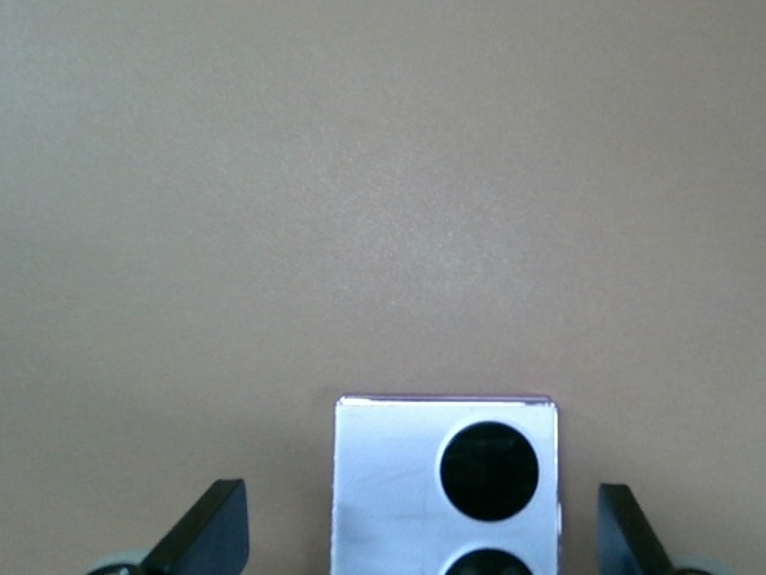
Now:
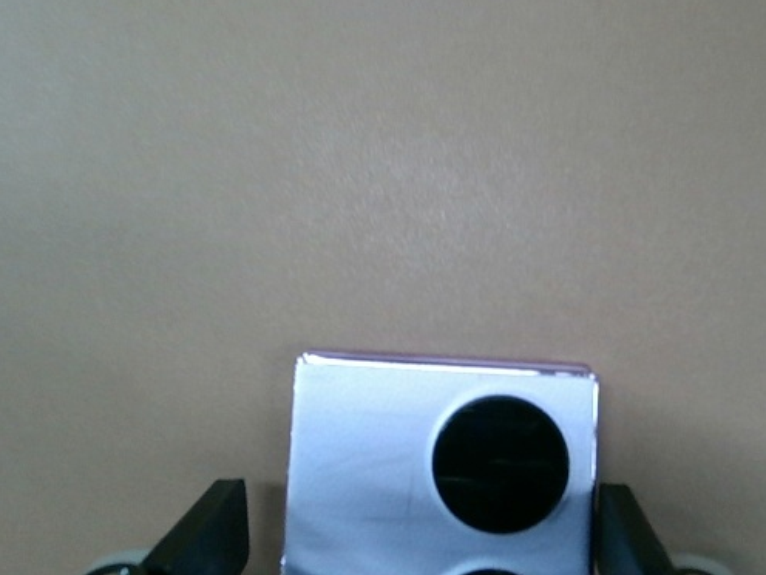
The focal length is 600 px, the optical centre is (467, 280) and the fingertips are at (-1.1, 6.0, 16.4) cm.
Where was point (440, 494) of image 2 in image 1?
[447, 495]
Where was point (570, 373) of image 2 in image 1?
[537, 402]
